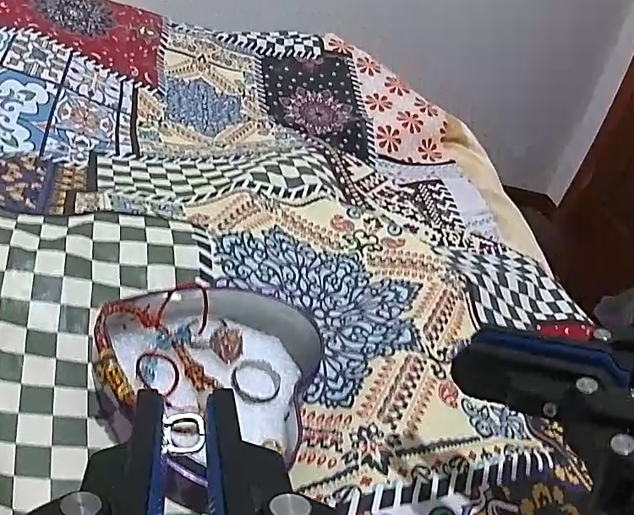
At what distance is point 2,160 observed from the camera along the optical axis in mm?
320

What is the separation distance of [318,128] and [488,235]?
0.831 ft

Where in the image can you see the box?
[272, 432]

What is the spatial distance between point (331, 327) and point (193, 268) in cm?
8.5

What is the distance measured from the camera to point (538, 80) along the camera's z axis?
1.812 meters

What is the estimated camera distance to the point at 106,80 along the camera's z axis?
0.502 m

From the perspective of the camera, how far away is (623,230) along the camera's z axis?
5.845 ft

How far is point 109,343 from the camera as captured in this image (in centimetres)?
18.4

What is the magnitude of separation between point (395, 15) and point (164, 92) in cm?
114.4

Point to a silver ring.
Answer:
(185, 430)

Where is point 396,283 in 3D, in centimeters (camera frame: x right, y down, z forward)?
(5.0, 1.5, 32.0)

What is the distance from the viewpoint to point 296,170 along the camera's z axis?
41.6 centimetres

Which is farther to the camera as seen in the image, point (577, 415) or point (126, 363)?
point (126, 363)

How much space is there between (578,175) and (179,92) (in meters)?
1.980

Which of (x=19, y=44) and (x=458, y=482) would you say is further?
(x=19, y=44)

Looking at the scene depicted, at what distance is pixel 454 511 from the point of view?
0.646ft

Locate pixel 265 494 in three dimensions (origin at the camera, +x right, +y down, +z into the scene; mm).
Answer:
(-7, 41, 84)

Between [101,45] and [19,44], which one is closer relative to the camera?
[19,44]

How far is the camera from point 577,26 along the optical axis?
169.1cm
